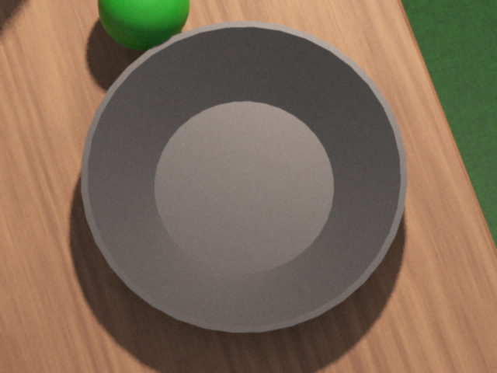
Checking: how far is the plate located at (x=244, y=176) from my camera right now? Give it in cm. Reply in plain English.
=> The depth is 100.9 cm.
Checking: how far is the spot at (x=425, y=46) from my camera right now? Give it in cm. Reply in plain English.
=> The depth is 186.9 cm.
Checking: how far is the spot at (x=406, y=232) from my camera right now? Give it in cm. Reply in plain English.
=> The depth is 100.5 cm.
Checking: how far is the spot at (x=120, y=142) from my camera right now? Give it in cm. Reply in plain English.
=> The depth is 100.2 cm.
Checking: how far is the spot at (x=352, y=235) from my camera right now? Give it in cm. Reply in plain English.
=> The depth is 99.1 cm.
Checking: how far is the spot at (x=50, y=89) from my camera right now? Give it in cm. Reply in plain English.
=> The depth is 102.6 cm.
